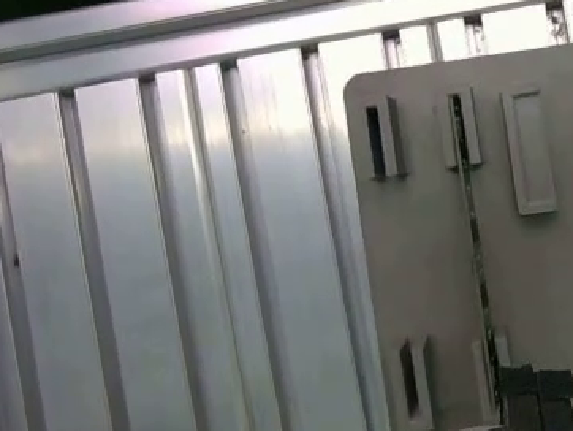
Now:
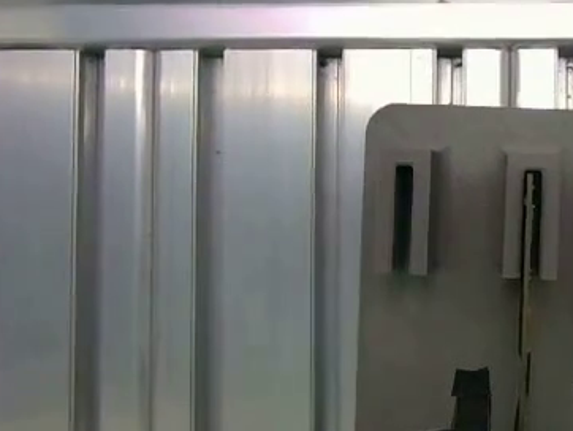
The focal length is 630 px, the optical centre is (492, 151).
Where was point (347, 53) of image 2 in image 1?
[320, 46]
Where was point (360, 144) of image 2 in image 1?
[340, 106]
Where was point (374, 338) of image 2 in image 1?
[373, 233]
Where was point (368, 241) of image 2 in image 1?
[357, 169]
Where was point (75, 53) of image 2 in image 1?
[134, 80]
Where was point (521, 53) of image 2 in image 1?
[439, 25]
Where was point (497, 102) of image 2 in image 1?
[429, 60]
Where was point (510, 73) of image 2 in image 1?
[434, 40]
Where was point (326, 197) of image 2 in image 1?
[324, 147]
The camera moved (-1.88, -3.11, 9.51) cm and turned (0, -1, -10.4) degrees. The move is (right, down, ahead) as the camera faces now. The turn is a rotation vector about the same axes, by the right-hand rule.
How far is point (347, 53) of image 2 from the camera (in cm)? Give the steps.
Same point in image 1: (320, 46)
Lens distortion: small
Without the rotation = (320, 46) rotated by (0, 1, 10.4) degrees = (353, 18)
Disparity in y = 18 - 53 = -35 px
Pixels from centre = 18 - 151 = -133 px
Depth = (focal length × move down - pixels from centre × move ahead) / disparity = (630 × (-3.11) - (-133) × 9.51) / (-35) = (-1959.3 - (-1264.83)) / (-35) = -694.47 / (-35) = 19.8 cm
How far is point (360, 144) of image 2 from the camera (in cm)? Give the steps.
Same point in image 1: (340, 106)
Lens distortion: small
Without the rotation = (340, 106) rotated by (0, 1, 10.4) degrees = (362, 81)
Disparity in y = 81 - 144 = -63 px
Pixels from centre = 81 - 151 = -70 px
Depth = (focal length × move down - pixels from centre × move ahead) / disparity = (630 × (-3.11) - (-70) × 9.51) / (-63) = (-1959.3 - (-665.7)) / (-63) = -1293.6 / (-63) = 20.5 cm
